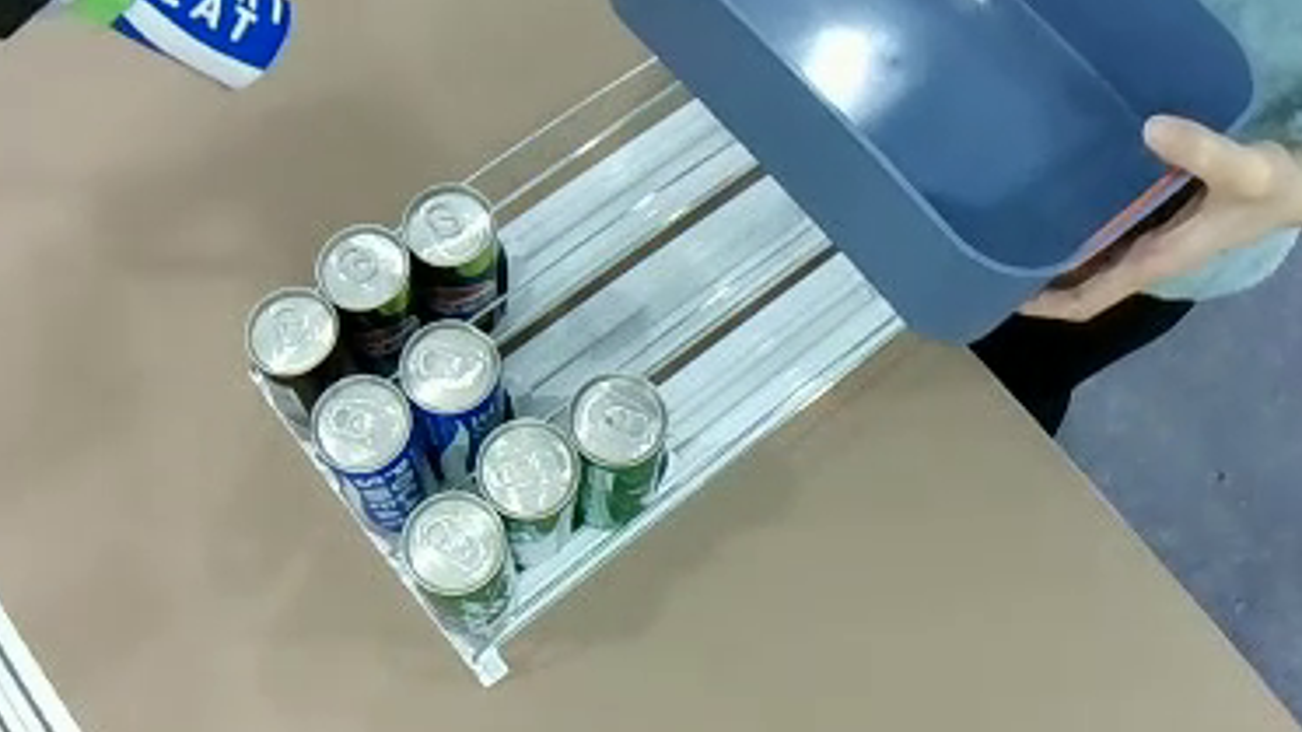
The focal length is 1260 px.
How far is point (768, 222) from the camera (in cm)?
82.7
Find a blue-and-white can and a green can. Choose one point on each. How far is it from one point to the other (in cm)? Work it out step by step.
Blue-and-white can: pixel (449, 366), depth ~ 63.3 cm
Green can: pixel (449, 541), depth ~ 60.7 cm
Difference in the image plane ~ 8.7 cm
Depth difference = 63.3 - 60.7 = 2.6 cm
Straight-line distance = sqrt(difference in the image plane**2 + depth difference**2) = sqrt(8.7**2 + 2.6**2) = 9.1 cm
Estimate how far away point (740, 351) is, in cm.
79.6
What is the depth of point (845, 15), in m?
0.63
